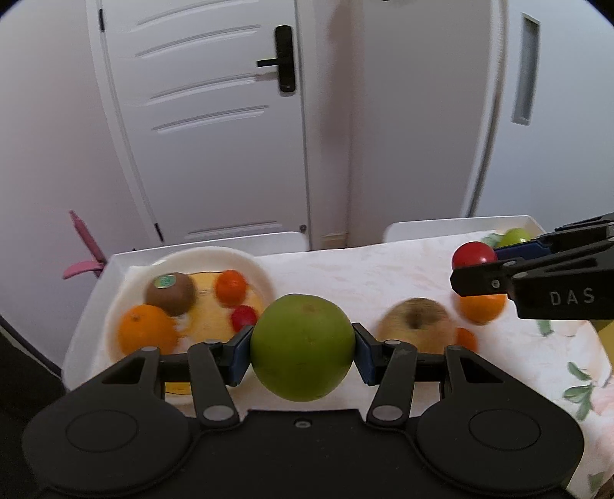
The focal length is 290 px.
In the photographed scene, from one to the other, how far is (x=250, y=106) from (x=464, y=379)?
113.0 centimetres

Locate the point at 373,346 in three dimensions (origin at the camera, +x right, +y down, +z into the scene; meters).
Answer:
(0.029, 0.032, 0.111)

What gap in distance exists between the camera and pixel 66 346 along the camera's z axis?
61.1 centimetres

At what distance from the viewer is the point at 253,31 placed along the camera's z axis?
2.491ft

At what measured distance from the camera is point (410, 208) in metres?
0.657

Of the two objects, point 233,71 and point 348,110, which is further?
point 348,110

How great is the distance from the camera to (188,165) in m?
1.095

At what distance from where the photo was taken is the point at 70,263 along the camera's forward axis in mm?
691

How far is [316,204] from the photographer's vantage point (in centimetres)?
130.6

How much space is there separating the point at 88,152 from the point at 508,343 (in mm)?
1247

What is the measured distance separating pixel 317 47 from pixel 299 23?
119 millimetres

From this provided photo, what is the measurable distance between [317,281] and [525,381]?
263 mm

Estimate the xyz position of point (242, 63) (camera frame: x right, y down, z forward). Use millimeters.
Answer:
(-223, -742, 841)

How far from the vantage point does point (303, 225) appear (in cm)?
138.4

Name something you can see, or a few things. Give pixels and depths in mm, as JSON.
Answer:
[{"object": "brown pear-like fruit", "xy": [415, 324], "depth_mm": 215}, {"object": "small orange fruit", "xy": [230, 287], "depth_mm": 287}, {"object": "white bowl", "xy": [246, 261], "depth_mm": 320}, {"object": "small red fruit", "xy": [244, 318], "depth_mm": 263}, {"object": "large green fruit", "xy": [302, 347], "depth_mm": 111}, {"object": "kiwi", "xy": [171, 294], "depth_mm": 277}]

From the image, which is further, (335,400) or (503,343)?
(503,343)

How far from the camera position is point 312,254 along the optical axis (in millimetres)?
362

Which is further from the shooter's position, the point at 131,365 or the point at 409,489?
the point at 131,365
